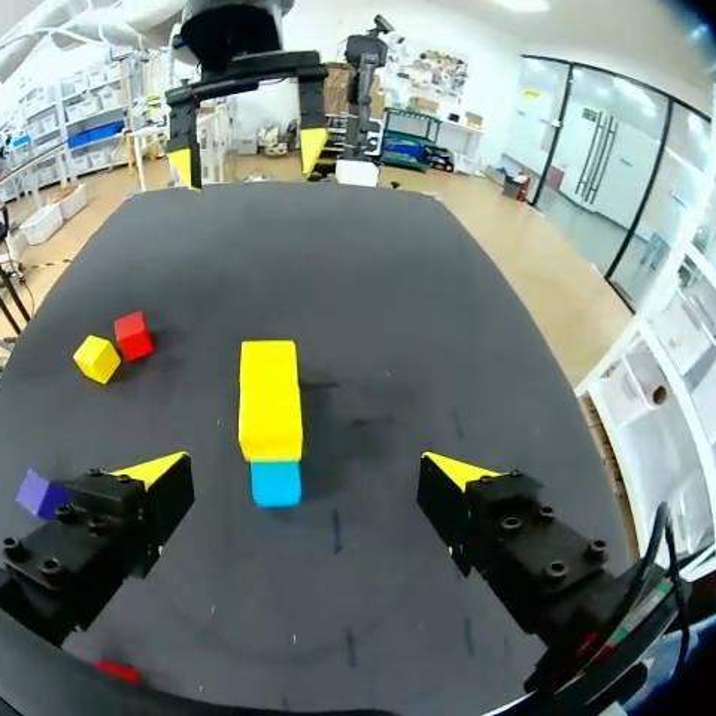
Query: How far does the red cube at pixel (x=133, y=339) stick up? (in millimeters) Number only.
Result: 30
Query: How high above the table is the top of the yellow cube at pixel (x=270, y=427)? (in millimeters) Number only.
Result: 89
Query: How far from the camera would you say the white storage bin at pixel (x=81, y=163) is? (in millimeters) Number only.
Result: 2868
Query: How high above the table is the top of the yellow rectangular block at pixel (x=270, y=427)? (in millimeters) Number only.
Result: 89
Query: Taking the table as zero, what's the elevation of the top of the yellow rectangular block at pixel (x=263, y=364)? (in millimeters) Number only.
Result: 89
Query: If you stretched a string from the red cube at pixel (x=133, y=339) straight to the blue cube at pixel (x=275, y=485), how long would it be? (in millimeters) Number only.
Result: 187
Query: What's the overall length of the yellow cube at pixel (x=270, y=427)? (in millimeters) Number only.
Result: 65
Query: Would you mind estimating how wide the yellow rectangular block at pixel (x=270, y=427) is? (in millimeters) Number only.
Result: 29
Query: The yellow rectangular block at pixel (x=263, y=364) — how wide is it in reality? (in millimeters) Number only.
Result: 30
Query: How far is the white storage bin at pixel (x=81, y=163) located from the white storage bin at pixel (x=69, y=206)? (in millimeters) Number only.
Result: 1713
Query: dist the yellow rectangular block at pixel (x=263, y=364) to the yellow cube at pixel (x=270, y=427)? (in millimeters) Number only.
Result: 38
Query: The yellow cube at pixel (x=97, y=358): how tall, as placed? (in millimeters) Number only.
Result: 31
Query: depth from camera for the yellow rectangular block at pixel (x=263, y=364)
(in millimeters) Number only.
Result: 168
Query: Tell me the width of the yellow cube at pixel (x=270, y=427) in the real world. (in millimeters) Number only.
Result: 29
